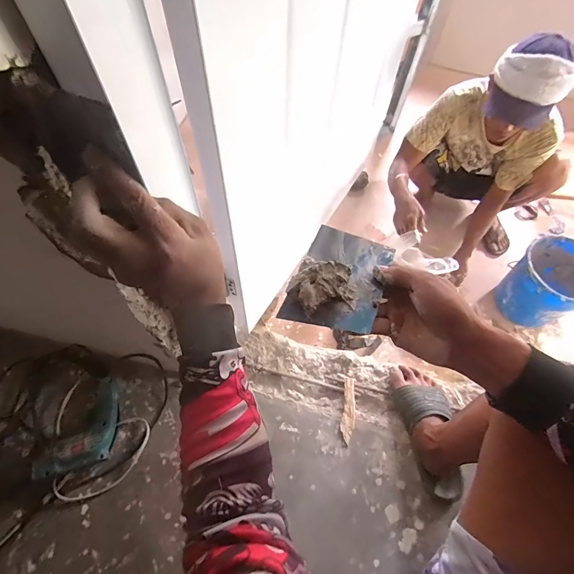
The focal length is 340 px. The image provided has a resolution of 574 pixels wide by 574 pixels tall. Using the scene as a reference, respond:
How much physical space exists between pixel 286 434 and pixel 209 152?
2.062ft

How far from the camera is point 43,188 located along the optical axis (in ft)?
1.047

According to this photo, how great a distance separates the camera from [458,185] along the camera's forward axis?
126.8 centimetres

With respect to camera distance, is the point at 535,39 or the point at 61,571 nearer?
the point at 61,571

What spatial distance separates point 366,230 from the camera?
138.4 cm

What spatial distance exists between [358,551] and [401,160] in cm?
106.7

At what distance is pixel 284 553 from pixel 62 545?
67.5 centimetres

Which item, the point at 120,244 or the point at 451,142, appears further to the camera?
the point at 451,142

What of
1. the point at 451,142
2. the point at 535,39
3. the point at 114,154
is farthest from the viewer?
the point at 451,142

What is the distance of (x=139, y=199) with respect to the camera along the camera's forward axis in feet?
0.880

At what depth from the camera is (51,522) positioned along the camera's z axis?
2.283ft

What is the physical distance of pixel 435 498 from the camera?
0.737 meters

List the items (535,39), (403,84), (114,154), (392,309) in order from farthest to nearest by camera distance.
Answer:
(403,84) → (535,39) → (392,309) → (114,154)

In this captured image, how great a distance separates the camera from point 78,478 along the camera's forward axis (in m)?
0.727

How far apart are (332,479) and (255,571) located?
1.781ft

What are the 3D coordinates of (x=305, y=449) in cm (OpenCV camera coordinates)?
(4.1, 36.6, 77.0)

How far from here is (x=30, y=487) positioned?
0.723m

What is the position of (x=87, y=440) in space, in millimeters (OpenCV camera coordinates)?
(-421, 323, 721)

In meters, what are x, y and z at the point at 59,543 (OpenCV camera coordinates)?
(-0.452, 0.508, 0.678)

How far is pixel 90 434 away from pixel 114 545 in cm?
21.9

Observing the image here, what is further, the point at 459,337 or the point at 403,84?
the point at 403,84

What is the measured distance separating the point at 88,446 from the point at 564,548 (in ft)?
2.621

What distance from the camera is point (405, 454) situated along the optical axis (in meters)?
0.772
